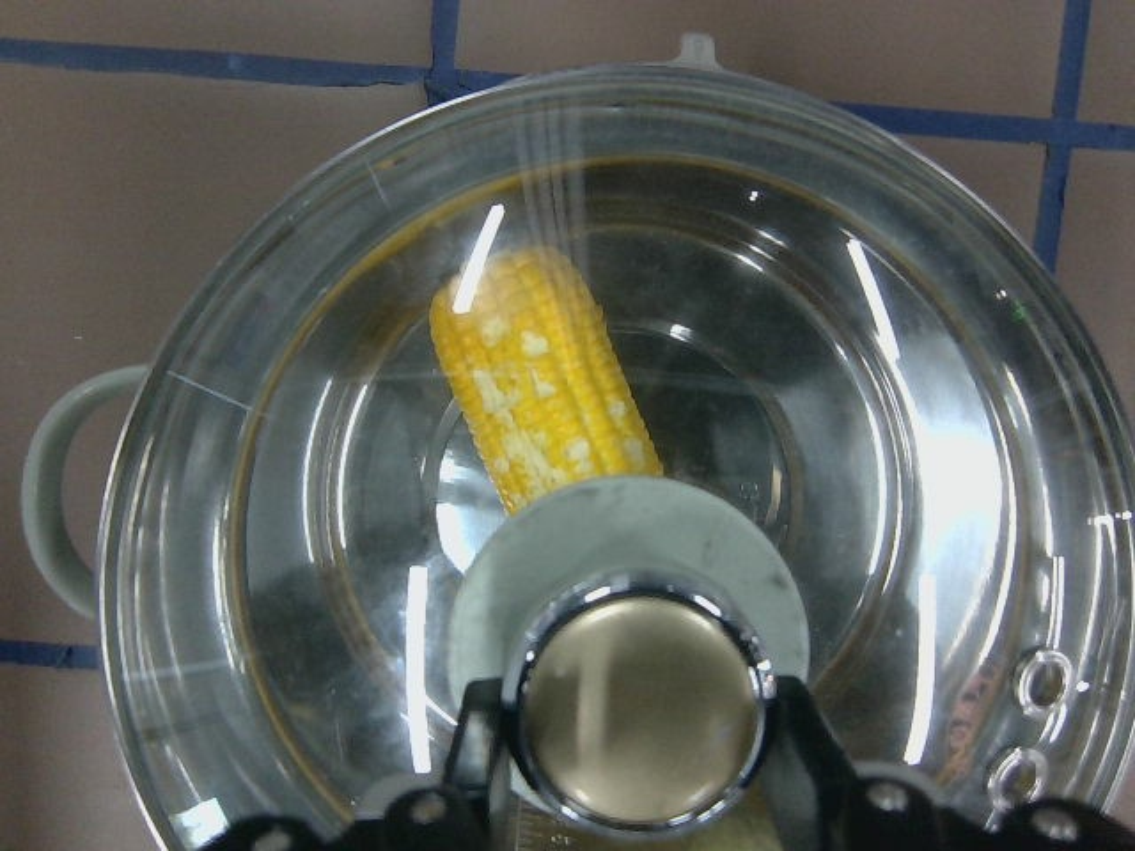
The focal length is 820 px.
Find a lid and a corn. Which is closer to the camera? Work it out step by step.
Lid: pixel (887, 461), depth ≈ 25.1 cm
Corn: pixel (541, 380), depth ≈ 22.7 cm
Comparison: 22.7 < 25.1
Closer: corn
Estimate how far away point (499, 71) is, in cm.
31.2
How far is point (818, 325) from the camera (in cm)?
24.6
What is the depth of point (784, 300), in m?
0.25
